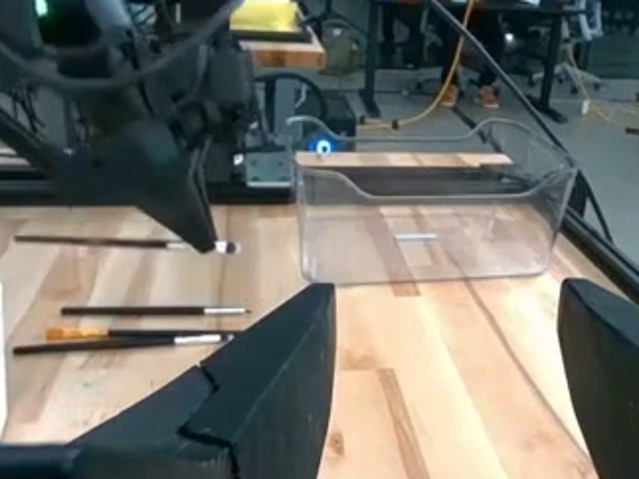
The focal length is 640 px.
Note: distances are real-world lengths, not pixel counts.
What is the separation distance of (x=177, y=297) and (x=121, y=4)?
0.236 metres

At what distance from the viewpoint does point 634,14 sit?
4282mm

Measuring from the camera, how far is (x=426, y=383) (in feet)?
1.437

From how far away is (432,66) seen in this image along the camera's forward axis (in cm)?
461.3

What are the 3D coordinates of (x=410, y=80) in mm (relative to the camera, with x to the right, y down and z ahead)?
(676, -1171, 4645)

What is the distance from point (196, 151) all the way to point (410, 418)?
0.739ft

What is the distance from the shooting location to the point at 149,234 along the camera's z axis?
2.086ft

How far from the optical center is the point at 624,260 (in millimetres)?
576

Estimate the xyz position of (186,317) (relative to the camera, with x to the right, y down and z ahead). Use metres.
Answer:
(-0.098, 0.058, 0.507)

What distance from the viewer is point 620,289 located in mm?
555

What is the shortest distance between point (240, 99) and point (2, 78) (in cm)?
14.7

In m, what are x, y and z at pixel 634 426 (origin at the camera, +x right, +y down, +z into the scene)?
(0.039, 0.023, 0.077)

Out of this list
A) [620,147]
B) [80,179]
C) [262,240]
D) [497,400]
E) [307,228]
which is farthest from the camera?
[620,147]

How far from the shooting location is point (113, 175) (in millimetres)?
367

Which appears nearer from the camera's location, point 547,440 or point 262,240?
point 547,440

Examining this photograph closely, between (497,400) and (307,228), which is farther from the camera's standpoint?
(307,228)

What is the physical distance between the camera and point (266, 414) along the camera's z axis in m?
0.071

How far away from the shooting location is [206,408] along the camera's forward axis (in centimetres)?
6.8

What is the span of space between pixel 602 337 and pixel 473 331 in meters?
0.420

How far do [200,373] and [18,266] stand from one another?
1.799 feet

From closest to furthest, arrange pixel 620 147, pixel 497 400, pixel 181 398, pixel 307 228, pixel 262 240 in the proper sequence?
pixel 181 398 → pixel 497 400 → pixel 307 228 → pixel 262 240 → pixel 620 147

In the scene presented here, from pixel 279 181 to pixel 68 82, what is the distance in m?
0.359
